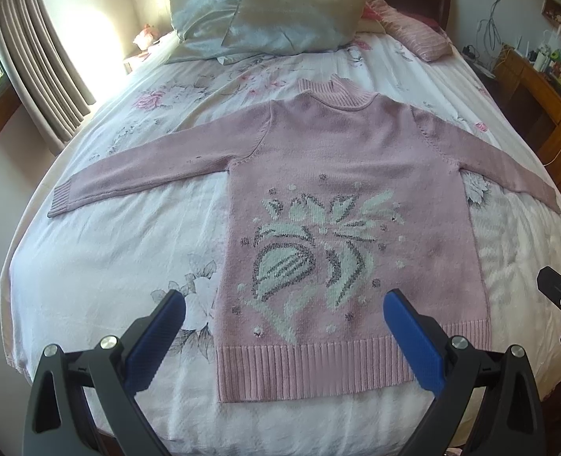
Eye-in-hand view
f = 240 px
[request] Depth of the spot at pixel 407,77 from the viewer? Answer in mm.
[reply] 597 mm.
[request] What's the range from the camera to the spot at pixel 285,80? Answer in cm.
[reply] 54.8 cm.
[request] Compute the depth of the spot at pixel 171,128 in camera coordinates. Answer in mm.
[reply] 475 mm.
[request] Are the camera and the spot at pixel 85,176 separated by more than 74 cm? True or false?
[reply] False.
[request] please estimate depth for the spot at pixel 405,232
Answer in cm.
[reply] 34.6 cm.
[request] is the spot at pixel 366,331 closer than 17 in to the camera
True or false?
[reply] True.
